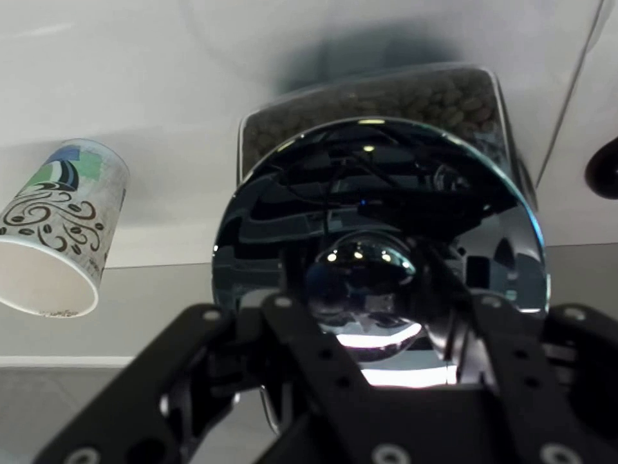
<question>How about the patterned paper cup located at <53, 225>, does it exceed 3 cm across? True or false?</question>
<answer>True.</answer>
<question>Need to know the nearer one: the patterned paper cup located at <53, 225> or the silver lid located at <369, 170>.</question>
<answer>silver lid</answer>
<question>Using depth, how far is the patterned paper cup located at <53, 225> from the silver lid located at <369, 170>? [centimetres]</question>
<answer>21.1</answer>
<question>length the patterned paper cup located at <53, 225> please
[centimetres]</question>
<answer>13.0</answer>
